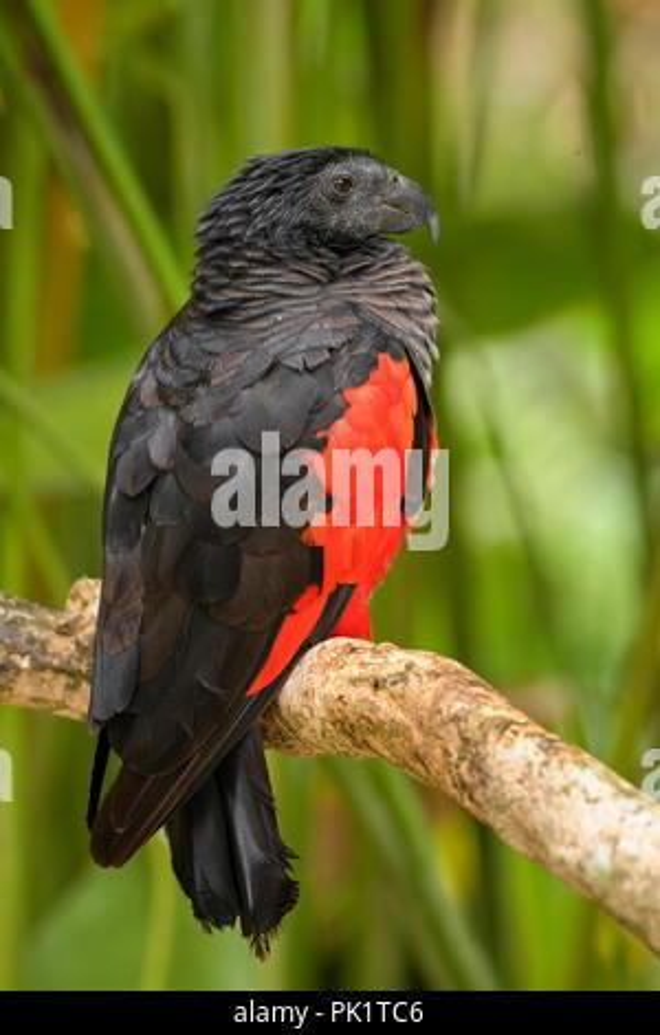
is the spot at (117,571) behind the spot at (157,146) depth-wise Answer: No.
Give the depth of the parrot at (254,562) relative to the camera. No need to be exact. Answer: 0.99 m.
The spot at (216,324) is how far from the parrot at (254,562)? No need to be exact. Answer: 0.16 m.
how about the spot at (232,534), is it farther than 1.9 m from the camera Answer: No.
